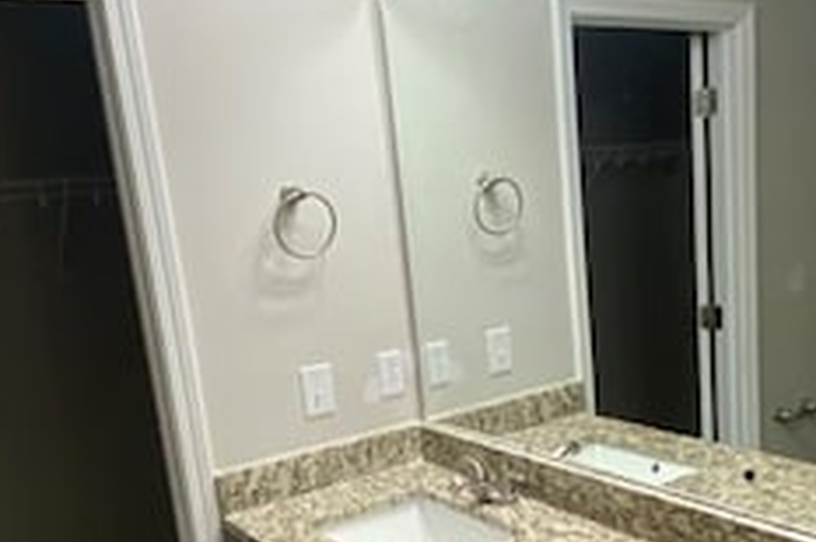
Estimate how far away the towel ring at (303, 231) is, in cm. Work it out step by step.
Edges: (304, 186), (304, 262)
Real size: about 17.3 cm
Size in pixels = 262 - 186 = 76 px
Focal length: about 920 px
Depth = focal length * real size / size in pixels = 920 * 17.3 / 76 = 209.4 cm
